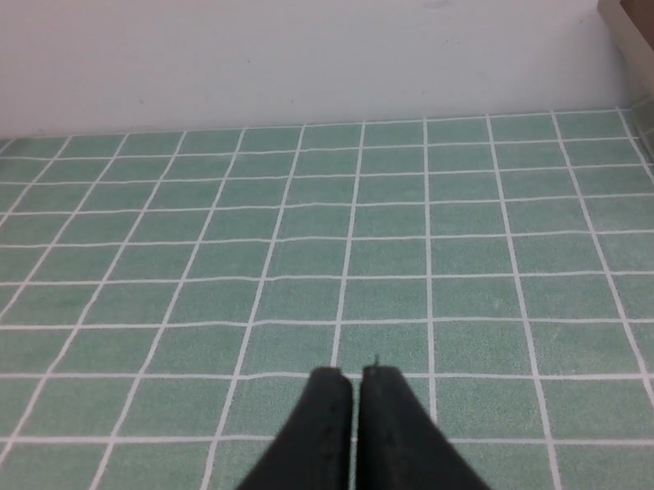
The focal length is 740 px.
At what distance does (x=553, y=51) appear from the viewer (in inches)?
21.13

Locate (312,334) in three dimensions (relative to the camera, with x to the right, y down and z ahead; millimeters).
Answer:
(-8, 46, 381)

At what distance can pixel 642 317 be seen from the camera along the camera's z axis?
0.369 meters

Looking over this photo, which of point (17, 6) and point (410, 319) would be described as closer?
point (410, 319)

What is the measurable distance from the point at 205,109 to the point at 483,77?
0.217 metres

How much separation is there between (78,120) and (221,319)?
28.7cm

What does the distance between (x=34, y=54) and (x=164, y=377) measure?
0.327 metres

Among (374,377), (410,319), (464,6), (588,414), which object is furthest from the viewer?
(464,6)

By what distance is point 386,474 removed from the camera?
84mm

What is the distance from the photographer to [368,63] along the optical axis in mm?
553

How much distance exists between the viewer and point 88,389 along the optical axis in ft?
1.193

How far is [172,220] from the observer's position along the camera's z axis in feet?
1.594

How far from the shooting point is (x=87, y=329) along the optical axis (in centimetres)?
40.1

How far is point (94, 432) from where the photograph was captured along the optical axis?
340mm

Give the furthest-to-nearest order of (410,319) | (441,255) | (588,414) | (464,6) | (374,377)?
(464,6)
(441,255)
(410,319)
(588,414)
(374,377)

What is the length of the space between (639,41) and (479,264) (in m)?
0.164

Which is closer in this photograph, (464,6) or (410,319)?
(410,319)

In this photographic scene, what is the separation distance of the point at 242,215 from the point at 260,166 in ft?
0.213

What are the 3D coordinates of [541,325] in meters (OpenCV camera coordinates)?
(0.107, 0.040, 0.370)

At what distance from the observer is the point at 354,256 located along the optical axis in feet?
1.425

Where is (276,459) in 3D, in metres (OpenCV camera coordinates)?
(-0.006, 0.025, 0.086)

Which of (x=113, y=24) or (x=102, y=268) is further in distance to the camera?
(x=113, y=24)

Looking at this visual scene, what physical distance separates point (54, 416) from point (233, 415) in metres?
0.085
